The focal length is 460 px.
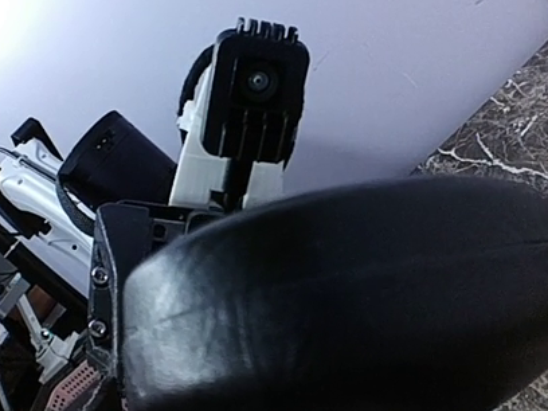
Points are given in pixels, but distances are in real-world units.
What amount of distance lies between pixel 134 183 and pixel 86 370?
2.700 ft

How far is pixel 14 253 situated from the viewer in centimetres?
72.3

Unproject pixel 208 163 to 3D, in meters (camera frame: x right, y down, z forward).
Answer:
(-0.028, -0.018, 0.195)

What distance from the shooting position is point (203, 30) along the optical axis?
631 mm

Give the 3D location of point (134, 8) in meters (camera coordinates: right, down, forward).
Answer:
(-0.204, -0.285, 0.609)

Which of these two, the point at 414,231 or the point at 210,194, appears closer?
the point at 414,231

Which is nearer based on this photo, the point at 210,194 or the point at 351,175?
the point at 210,194

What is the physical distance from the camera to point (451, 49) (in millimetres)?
672

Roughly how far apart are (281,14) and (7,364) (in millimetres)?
3582

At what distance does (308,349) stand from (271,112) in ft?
0.47

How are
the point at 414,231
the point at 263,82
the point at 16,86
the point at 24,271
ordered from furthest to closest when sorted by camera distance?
the point at 24,271, the point at 16,86, the point at 263,82, the point at 414,231

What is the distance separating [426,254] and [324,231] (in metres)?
0.01

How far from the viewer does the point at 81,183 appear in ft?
0.81

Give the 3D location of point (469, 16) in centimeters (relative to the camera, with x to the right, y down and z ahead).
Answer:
(31.8, -29.9, 65.4)

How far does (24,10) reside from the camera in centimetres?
58.8

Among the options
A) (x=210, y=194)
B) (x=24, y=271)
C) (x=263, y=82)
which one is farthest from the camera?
(x=24, y=271)

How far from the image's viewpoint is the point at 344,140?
713 millimetres

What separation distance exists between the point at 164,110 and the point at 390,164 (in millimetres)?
368

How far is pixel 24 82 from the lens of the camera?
63.2 centimetres

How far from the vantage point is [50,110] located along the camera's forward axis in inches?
25.72

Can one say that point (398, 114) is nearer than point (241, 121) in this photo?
No

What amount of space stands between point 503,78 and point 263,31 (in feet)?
2.23

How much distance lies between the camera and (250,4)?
24.56 inches
